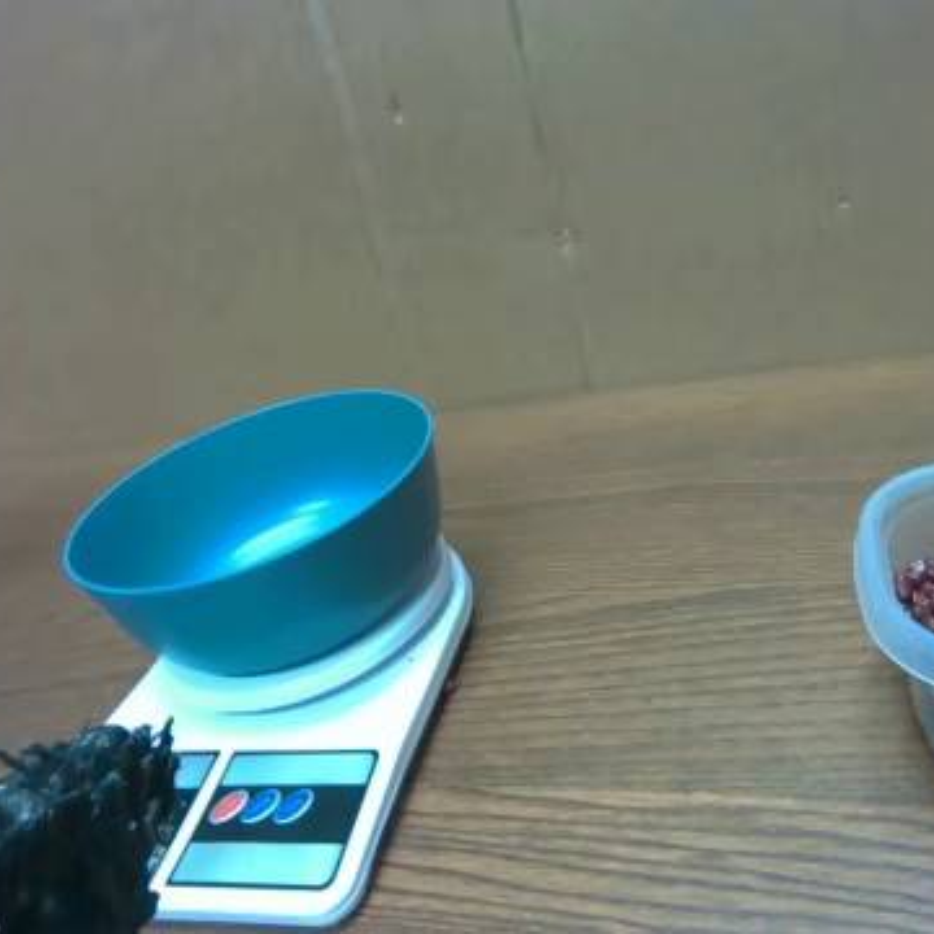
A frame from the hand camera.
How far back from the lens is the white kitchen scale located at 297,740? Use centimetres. Close to 34.0 centimetres.
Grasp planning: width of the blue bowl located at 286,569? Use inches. 5.4 inches
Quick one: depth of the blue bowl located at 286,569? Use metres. The depth is 0.316 metres.
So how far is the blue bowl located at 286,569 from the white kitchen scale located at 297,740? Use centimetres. Straight line: 7.6 centimetres.
